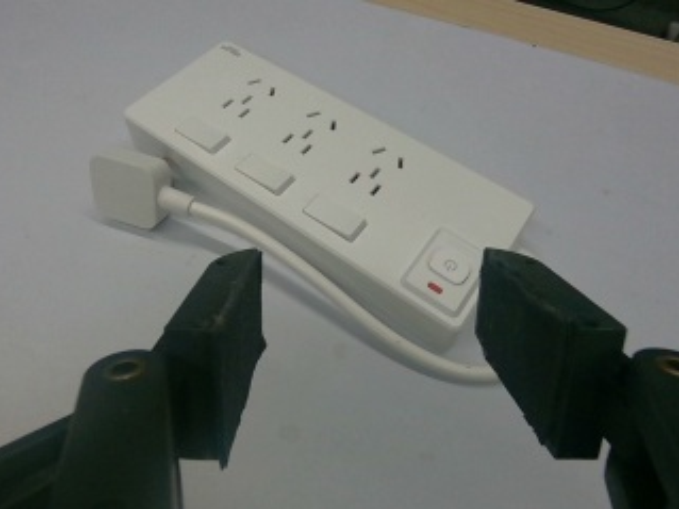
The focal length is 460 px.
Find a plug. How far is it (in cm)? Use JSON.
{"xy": [130, 175], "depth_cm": 22.2}
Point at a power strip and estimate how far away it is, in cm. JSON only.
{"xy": [388, 216], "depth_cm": 22.2}
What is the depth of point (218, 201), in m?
0.246
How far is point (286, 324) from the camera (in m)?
0.219
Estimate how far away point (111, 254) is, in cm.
23.5
